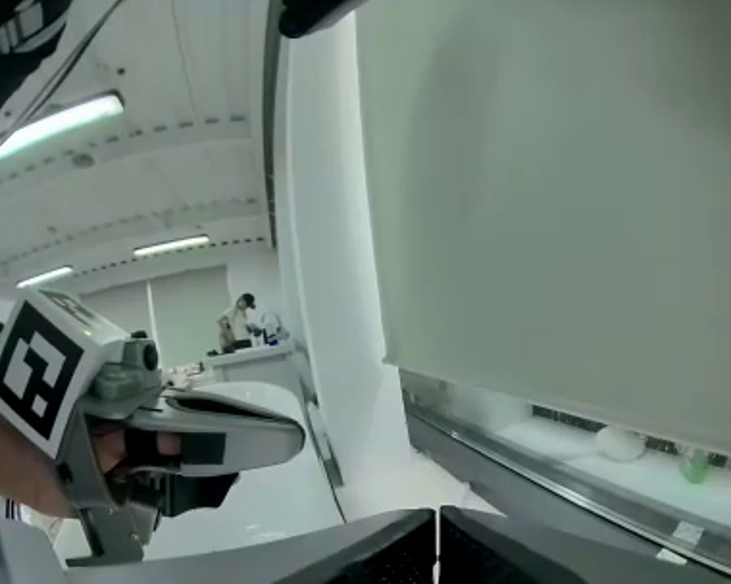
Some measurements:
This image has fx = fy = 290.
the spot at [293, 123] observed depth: 31 inches
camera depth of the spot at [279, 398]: 43 inches
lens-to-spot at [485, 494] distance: 18 inches
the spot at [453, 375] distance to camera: 17 inches
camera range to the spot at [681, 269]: 5 inches
